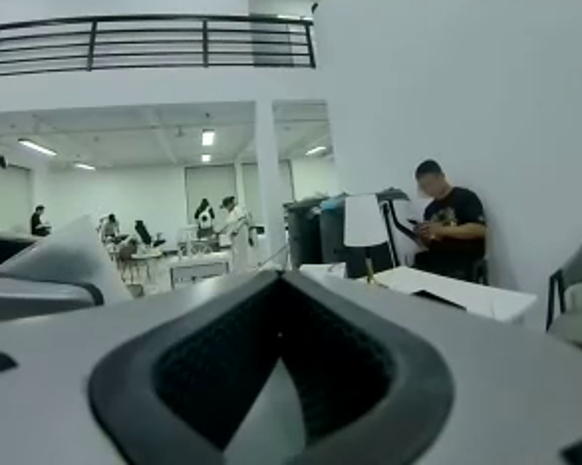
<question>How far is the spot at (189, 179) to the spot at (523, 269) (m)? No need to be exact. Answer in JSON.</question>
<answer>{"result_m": 6.2}</answer>
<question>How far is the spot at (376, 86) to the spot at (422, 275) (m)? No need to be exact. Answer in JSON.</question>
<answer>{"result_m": 2.1}</answer>
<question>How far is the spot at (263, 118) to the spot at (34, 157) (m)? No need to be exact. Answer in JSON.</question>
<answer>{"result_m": 5.2}</answer>
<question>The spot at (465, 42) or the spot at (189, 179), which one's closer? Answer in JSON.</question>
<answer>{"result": "spot at (465, 42)"}</answer>
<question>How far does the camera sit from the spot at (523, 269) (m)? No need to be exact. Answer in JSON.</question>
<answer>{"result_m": 1.6}</answer>
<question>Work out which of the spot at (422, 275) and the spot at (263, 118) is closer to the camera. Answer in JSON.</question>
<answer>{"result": "spot at (422, 275)"}</answer>
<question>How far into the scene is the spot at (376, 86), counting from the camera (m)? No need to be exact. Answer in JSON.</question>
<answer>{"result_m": 2.6}</answer>
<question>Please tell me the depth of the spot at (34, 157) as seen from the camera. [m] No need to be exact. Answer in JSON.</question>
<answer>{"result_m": 5.0}</answer>
